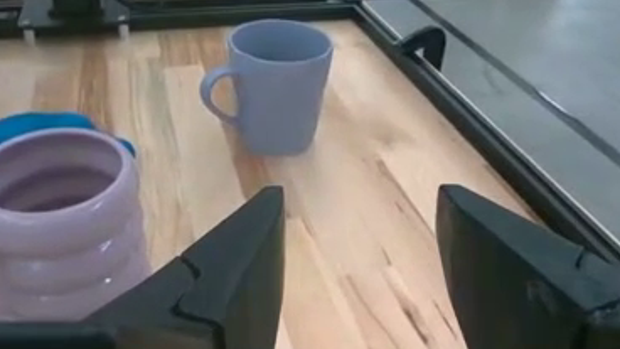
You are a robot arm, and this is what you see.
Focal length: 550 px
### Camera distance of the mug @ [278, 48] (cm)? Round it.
roughly 50 cm

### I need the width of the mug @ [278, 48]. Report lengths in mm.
roughly 97 mm

